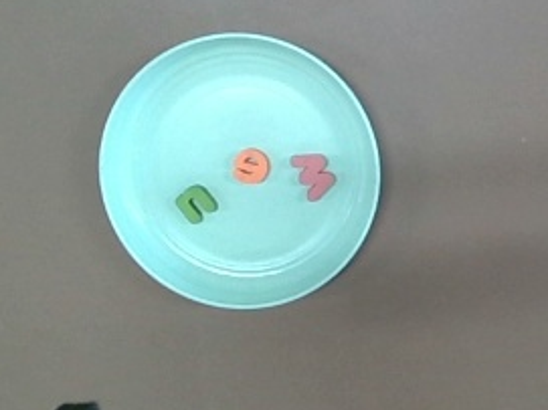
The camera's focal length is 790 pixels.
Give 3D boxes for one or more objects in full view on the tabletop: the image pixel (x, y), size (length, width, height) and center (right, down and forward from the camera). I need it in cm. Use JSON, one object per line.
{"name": "turquoise plate", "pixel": [237, 170], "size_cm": [19.4, 19.2, 2.0], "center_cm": [-2.2, -2.4, 57.4]}

